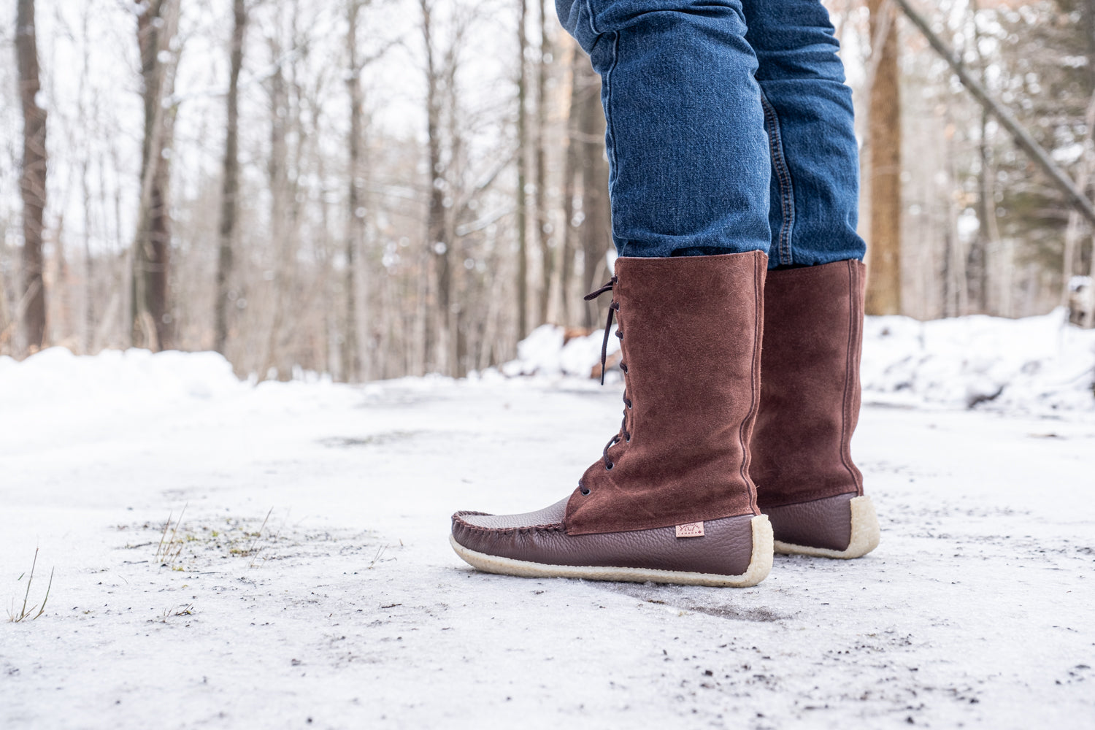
<question>Depth reading at the white rubber sole at (635, 574)?</question>
<answer>879 millimetres</answer>
<question>Depth reading at the point at (672, 236)?</question>
<answer>870 millimetres</answer>
<question>Depth reading at the suede boot shaft at (681, 396)?</question>
<answer>876 millimetres</answer>
<question>Depth reading at the point at (673, 210)?</question>
<answer>870 millimetres</answer>
